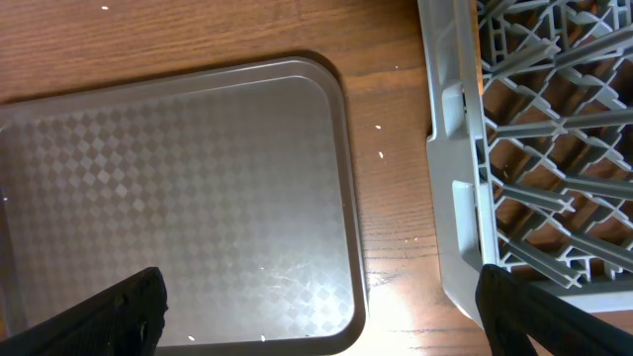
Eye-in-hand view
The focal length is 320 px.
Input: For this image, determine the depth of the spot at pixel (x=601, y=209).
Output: The camera is 28.9 centimeters from the spot at pixel (x=601, y=209).
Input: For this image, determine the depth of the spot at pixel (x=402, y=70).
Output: The camera is 30.7 centimeters from the spot at pixel (x=402, y=70).
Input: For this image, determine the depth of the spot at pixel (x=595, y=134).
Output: The camera is 28.3 centimeters from the spot at pixel (x=595, y=134).
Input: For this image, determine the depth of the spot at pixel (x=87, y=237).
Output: The camera is 35.6 centimeters from the spot at pixel (x=87, y=237).
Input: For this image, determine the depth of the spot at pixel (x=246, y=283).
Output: The camera is 33.9 centimeters from the spot at pixel (x=246, y=283).
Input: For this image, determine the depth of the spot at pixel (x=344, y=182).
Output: The camera is 31.9 centimeters from the spot at pixel (x=344, y=182).
